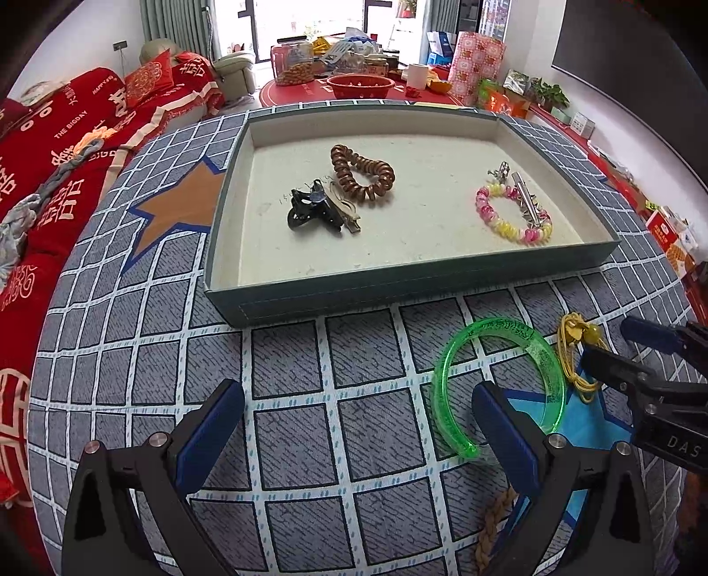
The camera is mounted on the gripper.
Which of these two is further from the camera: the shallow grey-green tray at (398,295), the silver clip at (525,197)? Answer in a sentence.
I think the silver clip.
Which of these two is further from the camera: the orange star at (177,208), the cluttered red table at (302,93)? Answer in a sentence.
I think the cluttered red table.
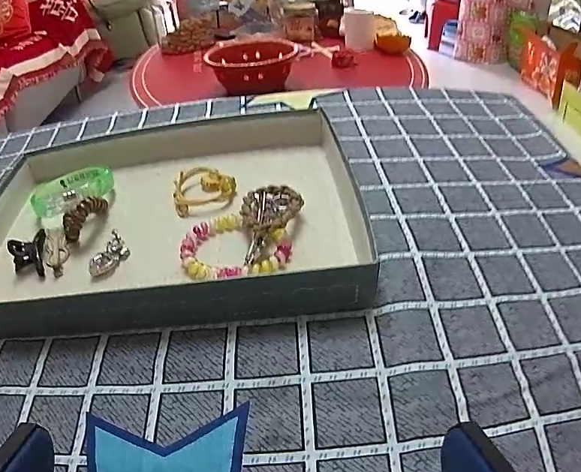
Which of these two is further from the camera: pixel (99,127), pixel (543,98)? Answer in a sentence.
I think pixel (543,98).
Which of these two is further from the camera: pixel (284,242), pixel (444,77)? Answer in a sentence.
I think pixel (444,77).
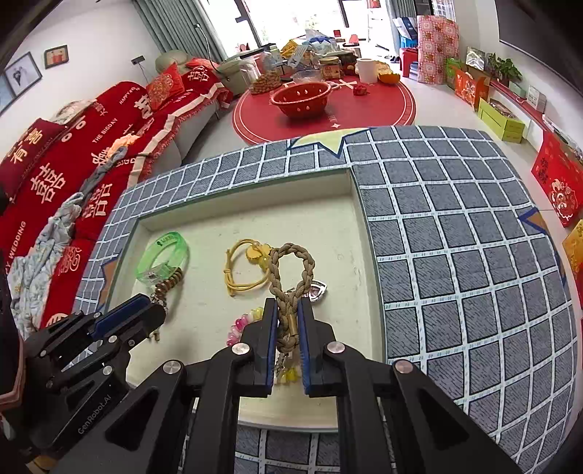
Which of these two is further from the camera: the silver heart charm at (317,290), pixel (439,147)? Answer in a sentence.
I think pixel (439,147).
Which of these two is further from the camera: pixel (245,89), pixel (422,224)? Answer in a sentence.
I think pixel (245,89).
